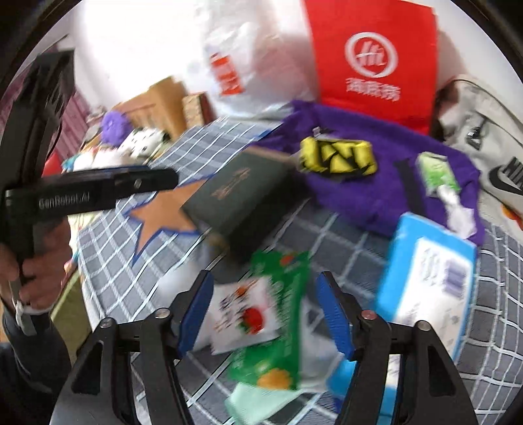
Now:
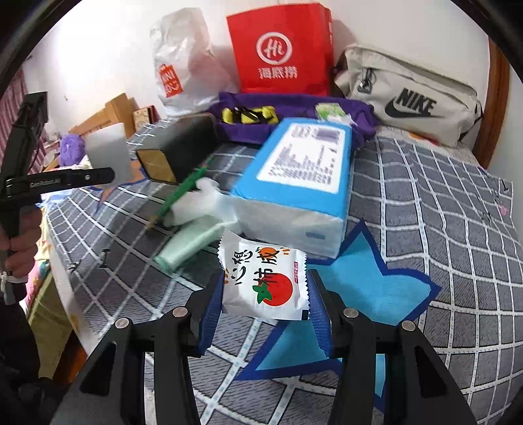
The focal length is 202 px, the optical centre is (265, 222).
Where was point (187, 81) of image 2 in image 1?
[249, 80]
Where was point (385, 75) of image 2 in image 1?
[498, 133]
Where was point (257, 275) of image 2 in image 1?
out of view
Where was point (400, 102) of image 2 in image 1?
[506, 172]
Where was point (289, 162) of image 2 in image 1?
hidden
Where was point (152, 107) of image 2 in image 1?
[204, 94]
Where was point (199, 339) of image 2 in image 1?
on the gripper
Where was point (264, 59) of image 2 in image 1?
[356, 67]
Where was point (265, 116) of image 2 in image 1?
[361, 164]
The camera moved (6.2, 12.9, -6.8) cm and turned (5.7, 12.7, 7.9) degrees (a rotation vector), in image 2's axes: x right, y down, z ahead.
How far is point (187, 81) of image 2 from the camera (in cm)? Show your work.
Same point in image 1: (249, 80)
Lens distortion: too large to triangulate
Estimated depth: about 38.7 cm
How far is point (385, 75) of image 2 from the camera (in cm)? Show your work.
Same point in image 1: (498, 133)
Lens distortion: too large to triangulate
Estimated depth: about 27.2 cm
